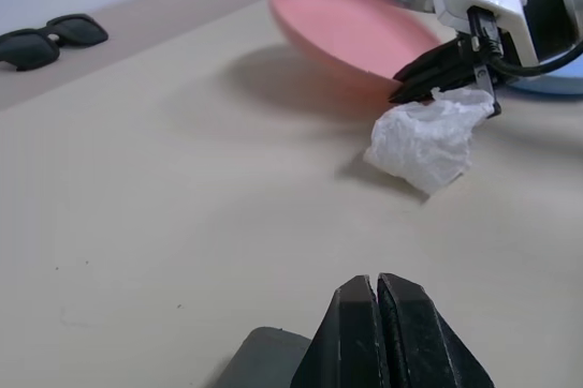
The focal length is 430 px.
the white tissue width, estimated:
58 mm
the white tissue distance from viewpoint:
268 mm
